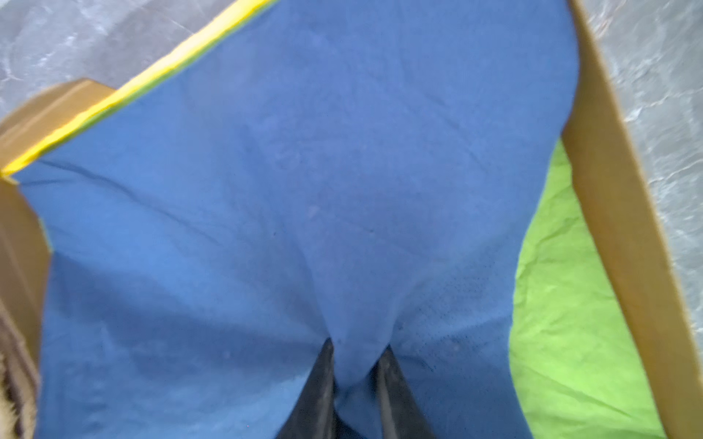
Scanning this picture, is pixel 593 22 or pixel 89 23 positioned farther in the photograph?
pixel 89 23

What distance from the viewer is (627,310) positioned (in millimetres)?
79

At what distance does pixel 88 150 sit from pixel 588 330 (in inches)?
7.19

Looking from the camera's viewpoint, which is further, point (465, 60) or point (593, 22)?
point (593, 22)

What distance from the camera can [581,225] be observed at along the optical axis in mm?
84

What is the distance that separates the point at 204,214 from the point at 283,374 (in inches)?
2.42

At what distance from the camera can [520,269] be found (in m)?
0.087

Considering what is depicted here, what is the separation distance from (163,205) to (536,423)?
5.94 inches

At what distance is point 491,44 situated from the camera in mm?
73

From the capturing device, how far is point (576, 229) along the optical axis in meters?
0.084

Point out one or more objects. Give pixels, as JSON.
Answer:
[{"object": "blue napkin", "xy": [304, 171]}]

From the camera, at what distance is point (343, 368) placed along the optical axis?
0.079 meters

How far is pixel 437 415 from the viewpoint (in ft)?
0.274

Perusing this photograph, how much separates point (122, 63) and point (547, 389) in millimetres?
242

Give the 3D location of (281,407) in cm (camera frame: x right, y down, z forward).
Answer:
(-2.8, 6.9, 9.2)

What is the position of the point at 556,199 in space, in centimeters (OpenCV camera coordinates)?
(7.0, -0.4, 8.6)

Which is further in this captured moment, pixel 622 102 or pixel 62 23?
pixel 62 23

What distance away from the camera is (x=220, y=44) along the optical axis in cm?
8.3
